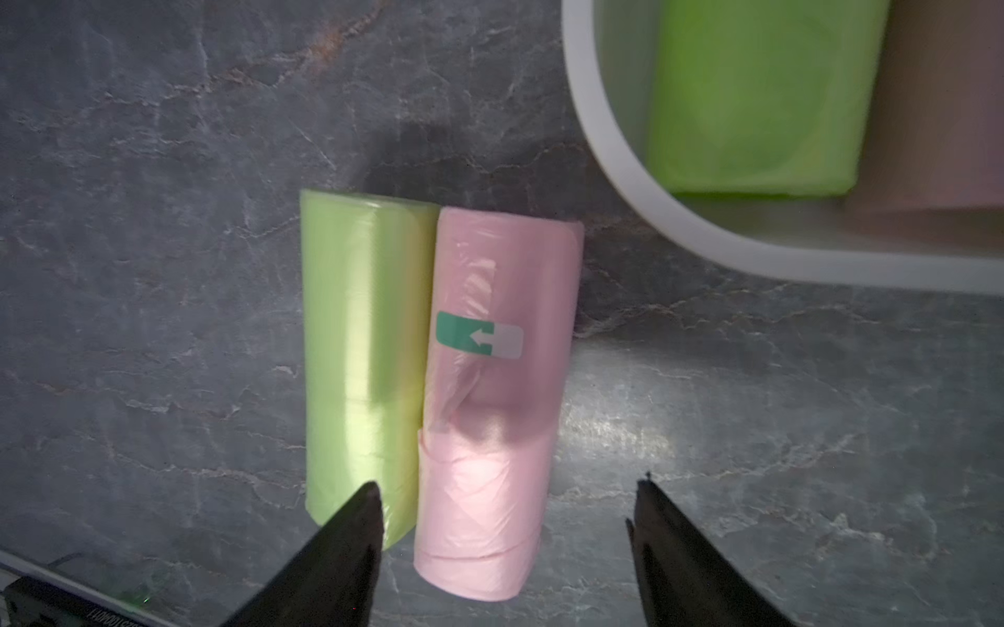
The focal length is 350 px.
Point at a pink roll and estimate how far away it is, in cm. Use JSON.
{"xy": [507, 259], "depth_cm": 10.6}
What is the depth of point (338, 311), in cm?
11.8
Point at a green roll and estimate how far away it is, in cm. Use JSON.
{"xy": [367, 236], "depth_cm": 11.0}
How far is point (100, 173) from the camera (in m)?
0.179
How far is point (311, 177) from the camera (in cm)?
15.6
